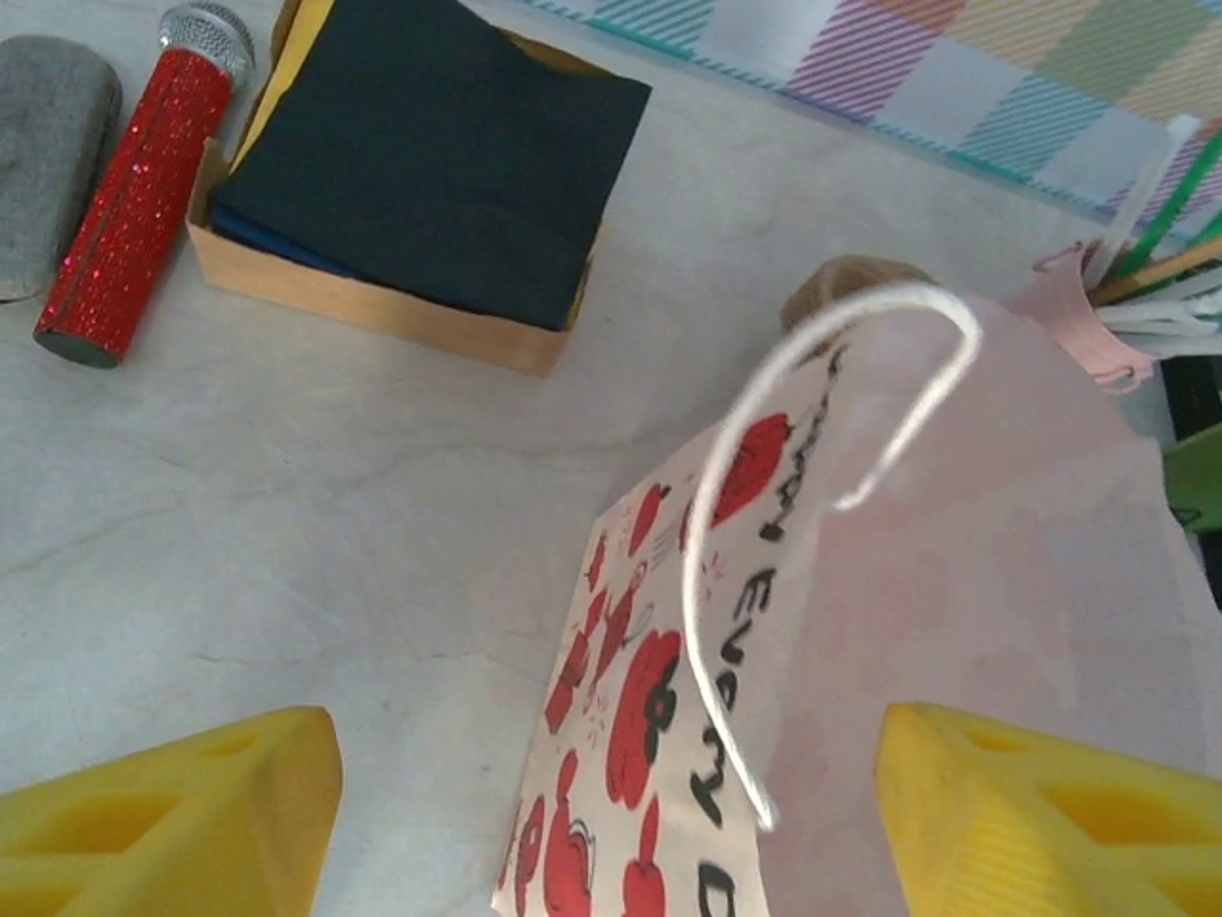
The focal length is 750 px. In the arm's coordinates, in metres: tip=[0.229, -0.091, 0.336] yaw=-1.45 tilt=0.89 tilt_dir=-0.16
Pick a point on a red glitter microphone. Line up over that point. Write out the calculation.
Red glitter microphone: pixel (144, 182)
Spot straight below the gripper: (396, 762)
Offset right in the image ~ -0.160 m
Offset up in the image ~ 0.285 m
Image right, in the arm's axes = (cos(yaw), sin(yaw)) = (cos(-1.45), sin(-1.45)) = (0.121, -0.993)
Image up, in the arm's axes = (-sin(yaw), cos(yaw)) = (0.993, 0.121)
Move = offset right * image right + offset up * image up = -0.160 * (0.121, -0.993) + 0.285 * (0.993, 0.121) = (0.264, 0.193) m
New position = tip + move = (0.229, -0.091) + (0.264, 0.193) = (0.493, 0.102) m
Length of the move = sqrt(0.264**2 + 0.193**2) = 0.327 m
Lined up before moving (within 0.02 m)? 0.327 >= 0.02, so no
